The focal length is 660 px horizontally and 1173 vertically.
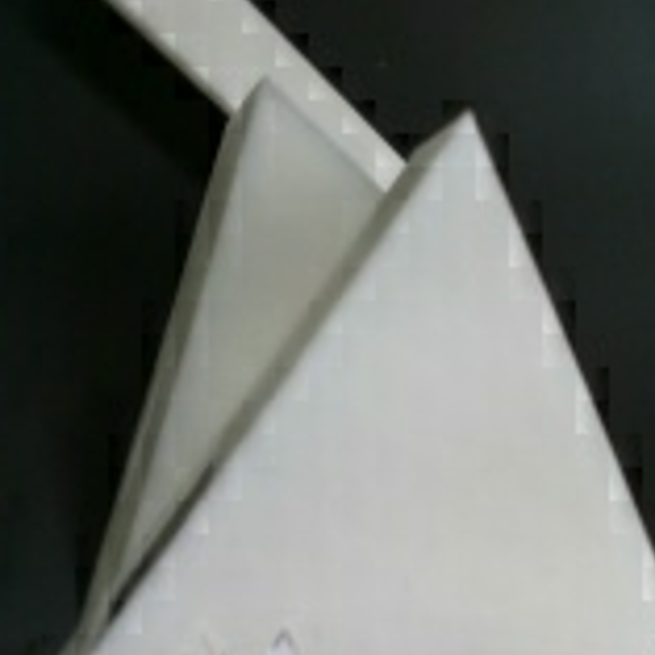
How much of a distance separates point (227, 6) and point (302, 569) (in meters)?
0.147

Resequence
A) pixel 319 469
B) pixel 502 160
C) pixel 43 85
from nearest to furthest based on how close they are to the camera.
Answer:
1. pixel 319 469
2. pixel 43 85
3. pixel 502 160

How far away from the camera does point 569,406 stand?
0.097 metres

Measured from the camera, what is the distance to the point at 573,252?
0.279 meters

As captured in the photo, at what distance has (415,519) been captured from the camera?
0.311 ft

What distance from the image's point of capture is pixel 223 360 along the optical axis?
0.119 metres

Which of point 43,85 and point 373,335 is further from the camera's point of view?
point 43,85

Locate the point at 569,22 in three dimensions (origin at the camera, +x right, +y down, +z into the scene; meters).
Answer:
(0.100, -0.070, 0.271)

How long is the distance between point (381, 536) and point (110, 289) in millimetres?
174

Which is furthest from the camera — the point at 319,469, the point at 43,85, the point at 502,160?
the point at 502,160

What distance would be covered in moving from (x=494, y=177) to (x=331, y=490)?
34mm

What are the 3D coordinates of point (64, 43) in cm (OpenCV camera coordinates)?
(-9.2, -5.6, 23.6)

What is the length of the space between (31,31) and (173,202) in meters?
0.057

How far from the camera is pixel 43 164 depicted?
0.237m

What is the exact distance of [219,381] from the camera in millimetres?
119

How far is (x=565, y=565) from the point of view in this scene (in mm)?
99

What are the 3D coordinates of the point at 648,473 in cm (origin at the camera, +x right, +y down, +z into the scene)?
(14.5, 3.7, 29.4)

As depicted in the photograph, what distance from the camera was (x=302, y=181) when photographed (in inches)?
4.71

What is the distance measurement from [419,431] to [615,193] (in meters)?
0.219

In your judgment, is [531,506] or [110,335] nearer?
[531,506]

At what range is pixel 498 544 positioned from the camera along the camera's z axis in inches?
3.83

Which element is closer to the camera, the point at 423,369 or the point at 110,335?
the point at 423,369

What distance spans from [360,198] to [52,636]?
7.23 inches
